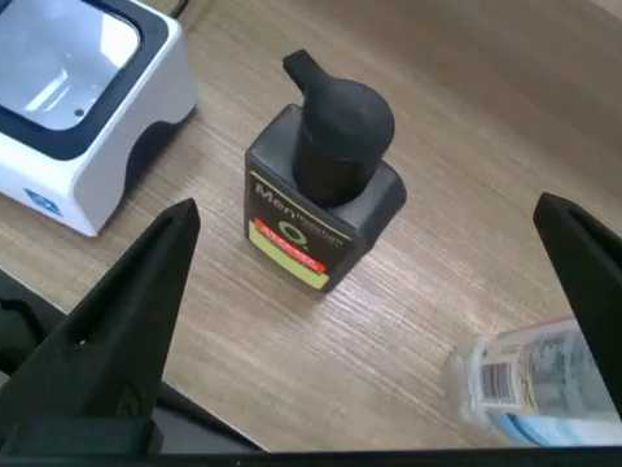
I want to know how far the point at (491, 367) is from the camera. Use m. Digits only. 0.207
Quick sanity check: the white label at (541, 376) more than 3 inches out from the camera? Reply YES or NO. YES.
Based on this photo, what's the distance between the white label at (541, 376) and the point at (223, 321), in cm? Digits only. 16.4
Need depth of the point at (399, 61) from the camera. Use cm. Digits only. 33.0
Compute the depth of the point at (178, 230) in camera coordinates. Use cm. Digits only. 10.5
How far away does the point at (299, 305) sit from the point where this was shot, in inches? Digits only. 10.1
